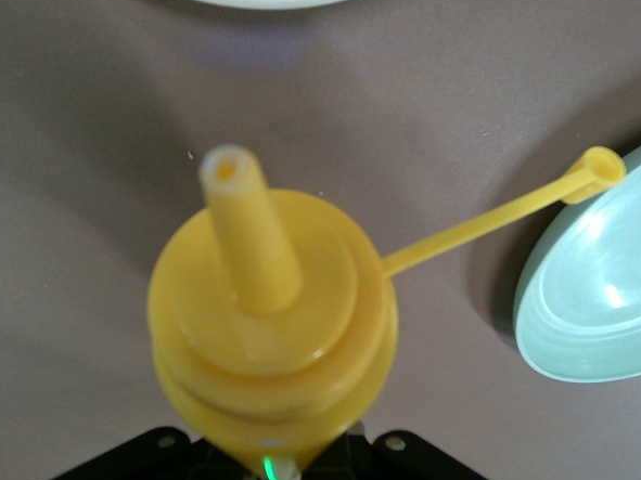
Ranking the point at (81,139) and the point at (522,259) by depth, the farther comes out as the point at (522,259).
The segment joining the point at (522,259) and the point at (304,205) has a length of 7.1 in.
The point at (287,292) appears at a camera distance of 3.9 in.
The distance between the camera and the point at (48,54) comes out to 5.9 in.
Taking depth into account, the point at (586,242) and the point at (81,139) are 10.2 in apart.
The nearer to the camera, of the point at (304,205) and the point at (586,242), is the point at (304,205).
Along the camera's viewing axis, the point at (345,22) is 6.2 in out.
